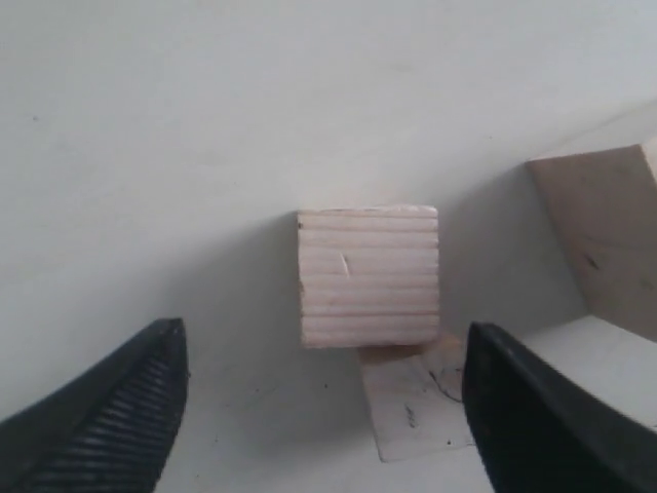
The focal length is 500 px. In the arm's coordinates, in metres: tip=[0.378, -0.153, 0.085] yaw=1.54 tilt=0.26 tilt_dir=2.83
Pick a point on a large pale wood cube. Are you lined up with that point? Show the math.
Large pale wood cube: pixel (368, 261)
Where the gripper would land: (319, 296)
Error right in the picture ≈ 0.018 m
Error up in the picture ≈ 0.013 m
Picture right, in the arm's axes = (cos(yaw), sin(yaw)) = (cos(1.54), sin(1.54)) = (0.031, 1.000)
Picture up, in the arm's axes = (-sin(yaw), cos(yaw)) = (-1.000, 0.031)
Move = error right × picture right + error up × picture up = 0.018 × (0.031, 1.000) + 0.013 × (-1.000, 0.031) = (-0.012, 0.018) m
New position = tip + move = (0.378, -0.153) + (-0.012, 0.018) = (0.366, -0.135) m
Length of the move = √((-0.012)² + 0.018²) = 0.022 m
Lined up (within 0.02 m)? 0.022 ≥ 0.02, so no
